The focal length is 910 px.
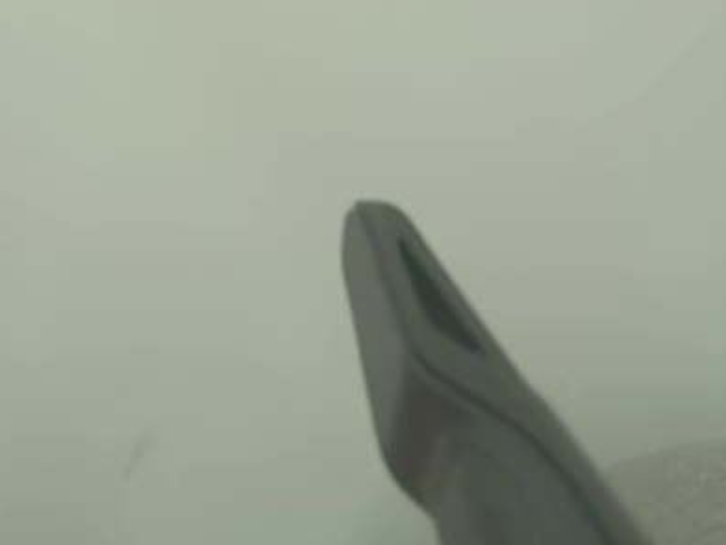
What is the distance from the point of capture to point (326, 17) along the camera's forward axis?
0.576 metres

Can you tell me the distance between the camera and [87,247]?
0.620 meters

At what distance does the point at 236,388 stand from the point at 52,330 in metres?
0.142

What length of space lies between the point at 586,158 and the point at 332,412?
0.243 metres

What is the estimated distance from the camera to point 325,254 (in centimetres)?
64.1

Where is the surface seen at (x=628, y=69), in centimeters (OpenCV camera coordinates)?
(15.3, -12.2, 61.0)

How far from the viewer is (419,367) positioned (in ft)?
0.284

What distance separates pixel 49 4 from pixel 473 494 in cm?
55.0

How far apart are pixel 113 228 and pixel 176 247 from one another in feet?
0.150

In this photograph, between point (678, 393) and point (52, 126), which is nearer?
point (52, 126)

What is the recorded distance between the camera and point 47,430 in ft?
2.225

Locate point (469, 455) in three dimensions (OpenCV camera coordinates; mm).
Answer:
(8, 15, 81)

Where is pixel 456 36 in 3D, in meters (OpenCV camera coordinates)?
(0.053, -0.144, 0.590)

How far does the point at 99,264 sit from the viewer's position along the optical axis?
0.626 m

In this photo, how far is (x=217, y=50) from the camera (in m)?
0.577

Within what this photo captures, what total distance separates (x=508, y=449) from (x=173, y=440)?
64.2cm

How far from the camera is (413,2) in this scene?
1.897 feet

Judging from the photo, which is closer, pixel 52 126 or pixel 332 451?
pixel 52 126

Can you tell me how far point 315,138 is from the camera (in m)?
0.606

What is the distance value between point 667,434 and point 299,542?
27.8 cm
